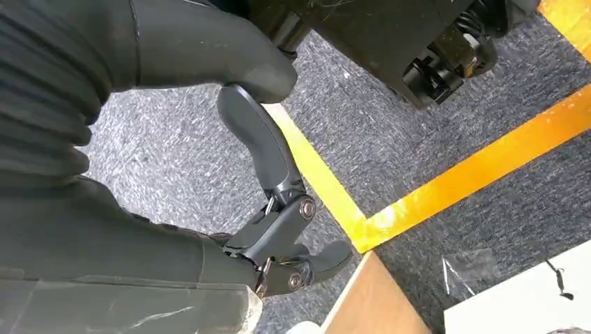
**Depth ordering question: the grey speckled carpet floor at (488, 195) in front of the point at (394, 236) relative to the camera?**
yes

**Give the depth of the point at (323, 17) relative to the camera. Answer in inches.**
approx. 5 in

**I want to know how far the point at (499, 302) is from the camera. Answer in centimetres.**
approx. 53 cm

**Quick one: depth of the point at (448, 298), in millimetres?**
approx. 613 mm

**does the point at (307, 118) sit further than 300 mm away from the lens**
yes

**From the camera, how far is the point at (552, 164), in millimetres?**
approx. 514 mm

